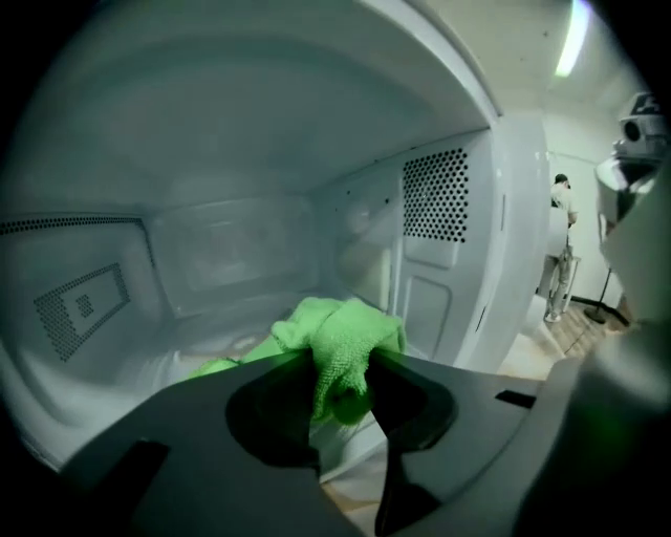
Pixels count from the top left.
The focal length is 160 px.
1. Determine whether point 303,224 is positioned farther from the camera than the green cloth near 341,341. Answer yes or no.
yes
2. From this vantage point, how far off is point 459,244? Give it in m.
Point 459,244 lies at roughly 0.089 m from the camera.
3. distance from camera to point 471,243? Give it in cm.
Measured from the camera, point 471,243 is 8.3 cm away.
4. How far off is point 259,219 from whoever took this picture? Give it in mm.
The camera sees point 259,219 at a depth of 255 mm.
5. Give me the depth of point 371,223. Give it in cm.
The depth of point 371,223 is 15.9 cm.
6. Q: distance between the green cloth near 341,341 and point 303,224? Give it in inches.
A string stretched from the green cloth near 341,341 to point 303,224 would measure 10.1 in.
